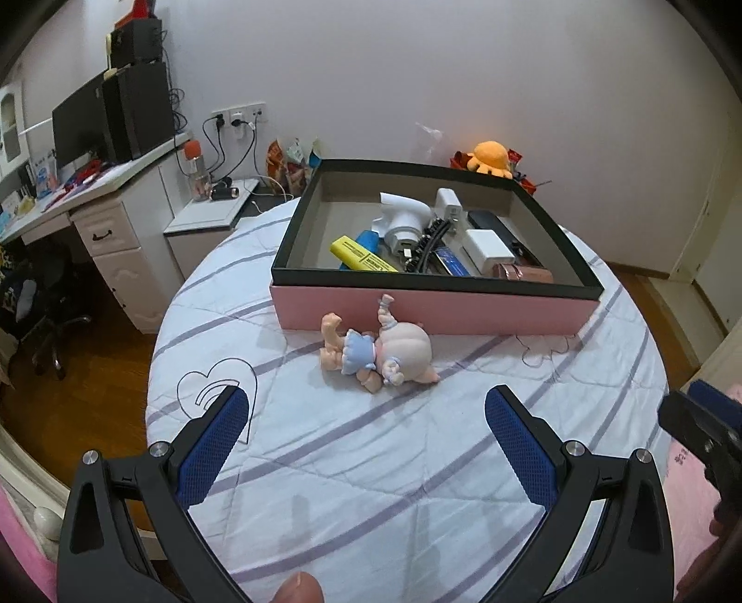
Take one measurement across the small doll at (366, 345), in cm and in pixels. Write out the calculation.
Real size ≈ 7.2 cm
Edge pixels: (320, 353), (427, 335)
Size in the image = √((427 - 320)² + (353 - 335)²) = 109 px
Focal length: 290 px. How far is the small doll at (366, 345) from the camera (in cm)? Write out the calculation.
Distance = focal length · real size / size in the image = 290 · 7.2 / 109 = 19.2 cm
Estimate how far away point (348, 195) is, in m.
0.37
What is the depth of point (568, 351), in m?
0.21
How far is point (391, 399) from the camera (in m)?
0.18
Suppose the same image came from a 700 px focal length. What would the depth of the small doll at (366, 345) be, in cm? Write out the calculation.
Distance = focal length · real size / size in the image = 700 · 7.2 / 109 = 46.2 cm
